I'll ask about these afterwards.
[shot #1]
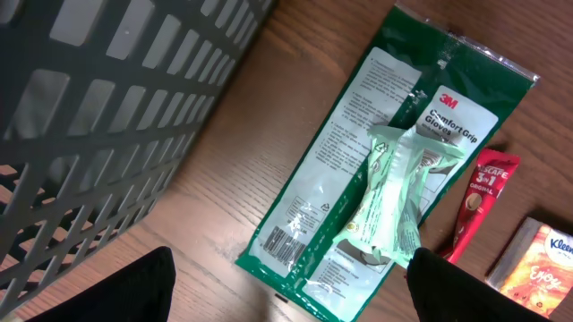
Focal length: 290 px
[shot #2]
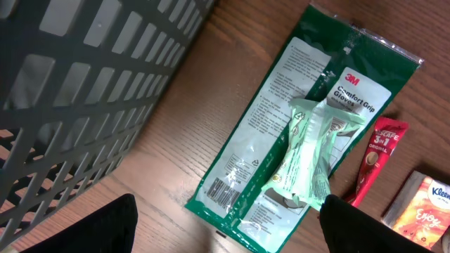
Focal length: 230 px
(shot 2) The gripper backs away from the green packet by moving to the left.
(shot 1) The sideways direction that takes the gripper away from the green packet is left.
